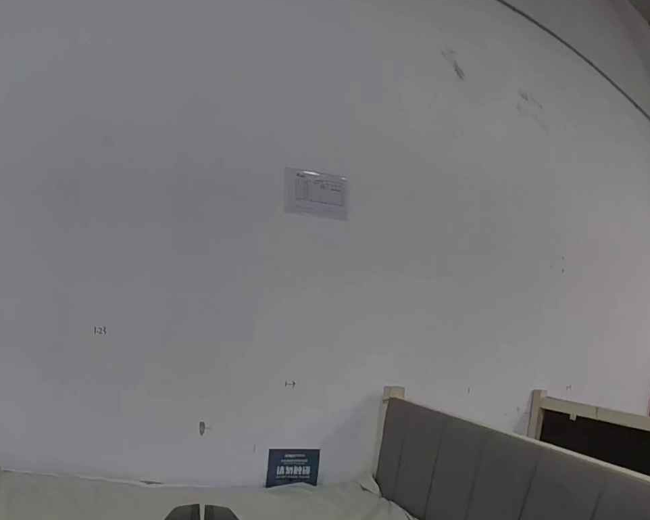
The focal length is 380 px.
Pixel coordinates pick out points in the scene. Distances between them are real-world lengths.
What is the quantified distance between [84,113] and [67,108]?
75mm

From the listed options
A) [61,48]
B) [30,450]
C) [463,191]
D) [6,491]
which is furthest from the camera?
[463,191]

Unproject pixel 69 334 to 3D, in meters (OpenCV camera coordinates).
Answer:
(-0.764, 0.204, 0.961)

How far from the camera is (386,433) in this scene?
1.13m

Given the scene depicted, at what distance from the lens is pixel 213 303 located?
1141mm

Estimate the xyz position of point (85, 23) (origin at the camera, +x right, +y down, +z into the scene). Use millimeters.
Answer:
(-838, -1014, 1169)

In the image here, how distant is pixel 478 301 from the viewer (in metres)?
1.51

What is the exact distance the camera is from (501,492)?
640 mm

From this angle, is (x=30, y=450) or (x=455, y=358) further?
(x=455, y=358)

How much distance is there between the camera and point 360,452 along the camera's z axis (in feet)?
4.01

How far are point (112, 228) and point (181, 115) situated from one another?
0.46 metres

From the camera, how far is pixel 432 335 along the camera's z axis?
1.40 m

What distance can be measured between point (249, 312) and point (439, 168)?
3.187 feet

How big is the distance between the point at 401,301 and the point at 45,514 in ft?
4.19

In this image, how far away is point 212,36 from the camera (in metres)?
1.33

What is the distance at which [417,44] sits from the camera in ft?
5.54

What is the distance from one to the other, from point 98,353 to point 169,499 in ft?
1.61

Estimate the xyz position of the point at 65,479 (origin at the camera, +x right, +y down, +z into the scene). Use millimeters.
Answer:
(-718, 617, 784)

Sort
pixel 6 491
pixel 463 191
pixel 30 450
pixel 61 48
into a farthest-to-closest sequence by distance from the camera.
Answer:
pixel 463 191, pixel 61 48, pixel 30 450, pixel 6 491

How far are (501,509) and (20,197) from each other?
5.139 ft

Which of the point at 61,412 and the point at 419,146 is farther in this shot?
the point at 419,146

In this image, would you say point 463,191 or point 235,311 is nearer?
point 235,311

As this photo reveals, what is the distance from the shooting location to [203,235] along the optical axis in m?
1.17
